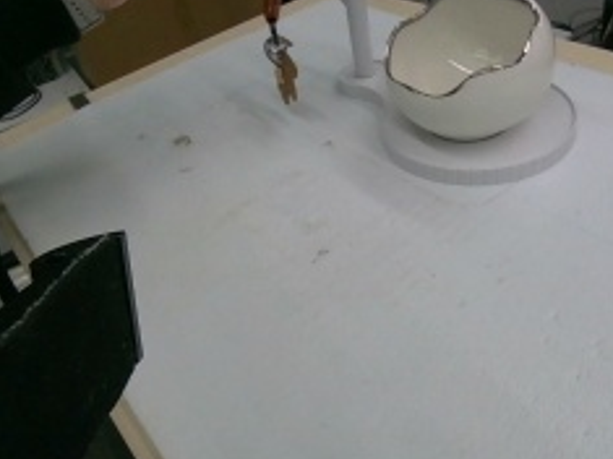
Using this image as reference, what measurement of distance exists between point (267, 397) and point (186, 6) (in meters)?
2.301

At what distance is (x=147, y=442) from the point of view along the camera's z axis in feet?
1.070

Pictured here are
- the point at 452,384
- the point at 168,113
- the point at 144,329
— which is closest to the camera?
the point at 452,384

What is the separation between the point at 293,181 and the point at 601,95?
0.960ft

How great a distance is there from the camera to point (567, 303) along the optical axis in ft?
1.108

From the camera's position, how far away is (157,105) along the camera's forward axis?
2.134 feet

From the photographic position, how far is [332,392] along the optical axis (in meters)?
0.325

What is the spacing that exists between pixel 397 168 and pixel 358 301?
0.488 feet

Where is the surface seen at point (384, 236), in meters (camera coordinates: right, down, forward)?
(0.058, 0.005, 0.415)

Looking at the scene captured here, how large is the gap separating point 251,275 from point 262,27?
48.0 centimetres

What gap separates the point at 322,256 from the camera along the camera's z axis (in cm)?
41.1

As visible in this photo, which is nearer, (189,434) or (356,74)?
(189,434)

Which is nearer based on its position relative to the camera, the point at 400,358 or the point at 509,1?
the point at 400,358

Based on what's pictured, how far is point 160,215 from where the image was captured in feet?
1.607

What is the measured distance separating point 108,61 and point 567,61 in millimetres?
2110

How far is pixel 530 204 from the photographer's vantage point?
1.346ft

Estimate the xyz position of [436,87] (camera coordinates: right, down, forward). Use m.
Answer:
(0.111, -0.121, 0.474)

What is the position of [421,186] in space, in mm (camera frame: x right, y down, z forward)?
(93, -35, 451)

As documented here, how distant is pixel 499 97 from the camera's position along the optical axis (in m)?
0.404

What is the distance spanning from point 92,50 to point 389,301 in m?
2.236

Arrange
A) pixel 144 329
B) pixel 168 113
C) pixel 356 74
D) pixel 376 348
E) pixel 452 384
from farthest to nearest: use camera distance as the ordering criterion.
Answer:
pixel 168 113, pixel 356 74, pixel 144 329, pixel 376 348, pixel 452 384

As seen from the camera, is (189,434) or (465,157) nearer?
(189,434)

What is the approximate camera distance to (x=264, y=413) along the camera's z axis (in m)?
0.325
